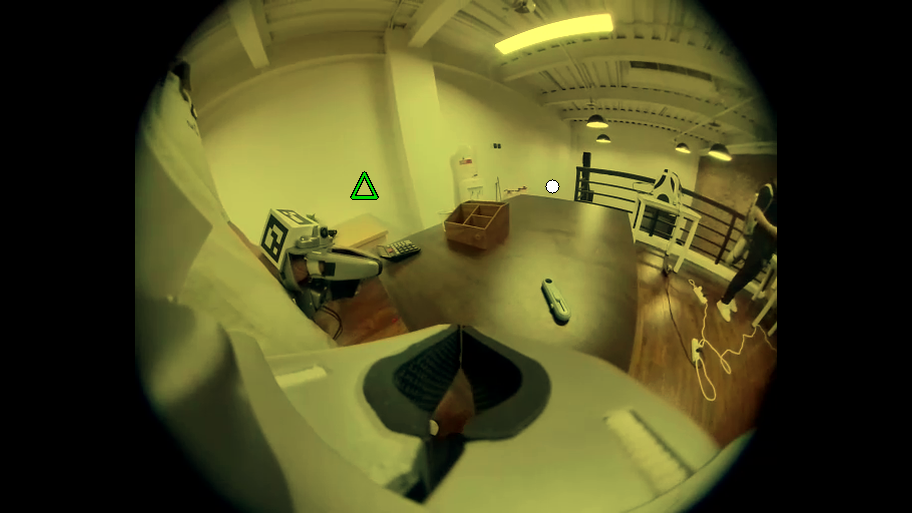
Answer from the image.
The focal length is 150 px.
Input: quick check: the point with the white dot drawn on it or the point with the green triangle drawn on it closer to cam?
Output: The point with the green triangle drawn on it.
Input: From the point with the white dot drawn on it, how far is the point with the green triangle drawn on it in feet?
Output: Approximately 15.3 feet.
